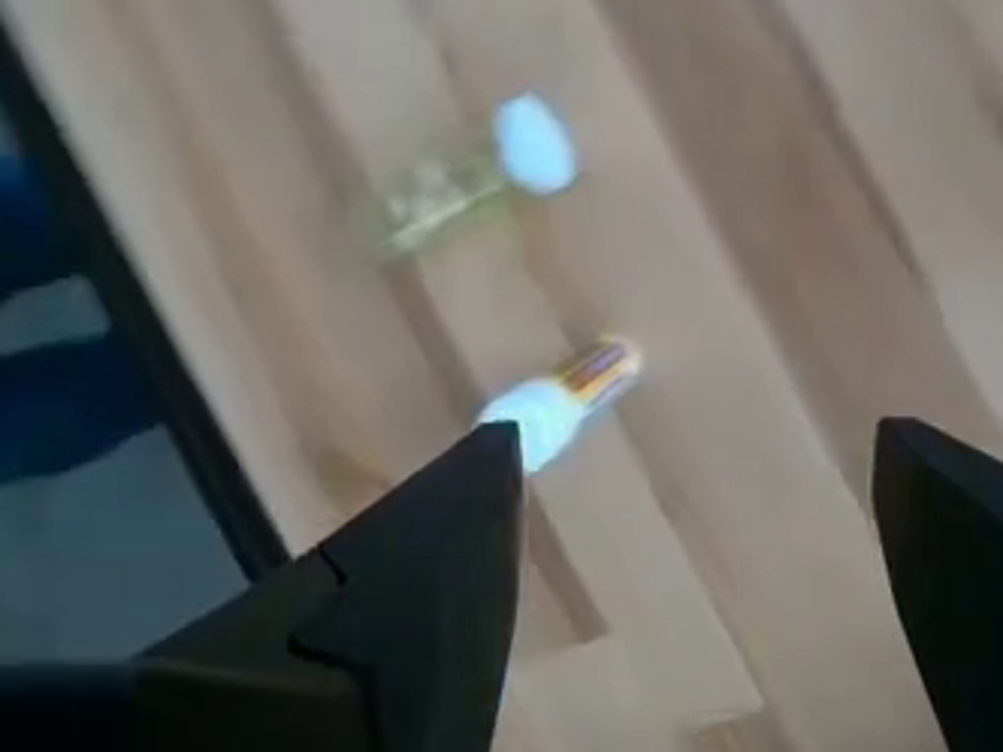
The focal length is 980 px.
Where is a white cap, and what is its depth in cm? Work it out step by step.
Location: (530, 134)
Opposite edges: (523, 98), (546, 192)
Apparent size = sqrt((546 - 523)^2 + (192 - 98)^2) = 97 px
Real size: about 2.7 cm
Depth = focal length * real size / apparent size = 980 * 2.7 / 97 = 27.3 cm
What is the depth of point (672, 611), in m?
0.296
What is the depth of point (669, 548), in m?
0.292
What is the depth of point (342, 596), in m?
0.066
